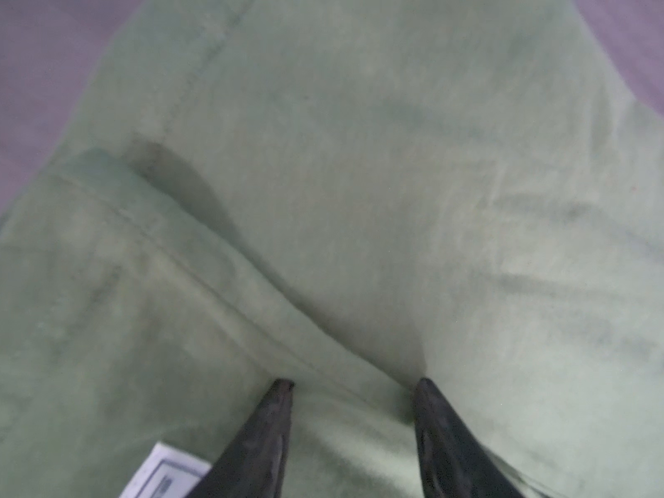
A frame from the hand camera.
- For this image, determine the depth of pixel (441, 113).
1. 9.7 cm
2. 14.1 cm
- 1
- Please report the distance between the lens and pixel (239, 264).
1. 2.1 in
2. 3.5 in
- 2
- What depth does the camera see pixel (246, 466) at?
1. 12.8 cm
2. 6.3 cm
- 2
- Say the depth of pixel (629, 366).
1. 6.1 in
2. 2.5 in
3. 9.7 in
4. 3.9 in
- 4
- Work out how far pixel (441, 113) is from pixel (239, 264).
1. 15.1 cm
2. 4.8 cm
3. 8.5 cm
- 3
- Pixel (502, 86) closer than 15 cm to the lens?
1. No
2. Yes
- 2
